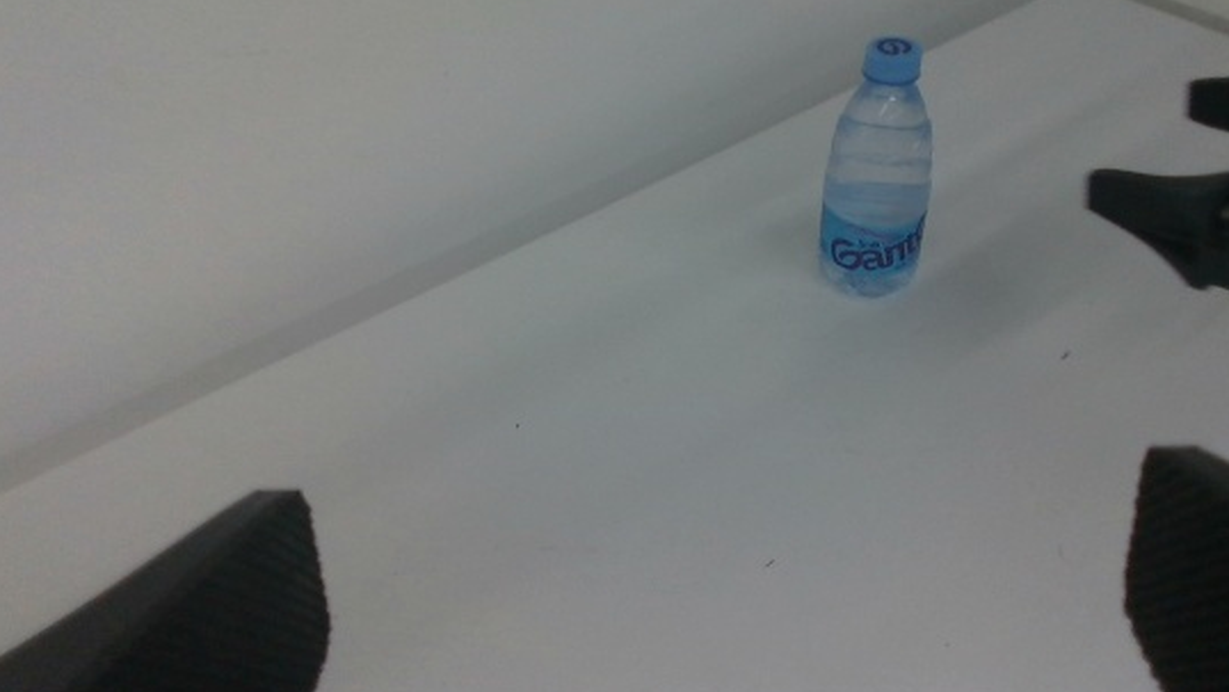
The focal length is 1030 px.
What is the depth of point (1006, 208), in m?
0.691
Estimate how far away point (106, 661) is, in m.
0.082
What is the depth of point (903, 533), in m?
0.516
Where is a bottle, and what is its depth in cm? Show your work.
Pixel: (876, 186)
Edges: (861, 296), (898, 40)
Apparent size = √((898 − 861)² + (296 − 40)²) = 259 px
Real size ≈ 15.5 cm
Distance = focal length × real size / apparent size = 1030 × 15.5 / 259 = 61.6 cm
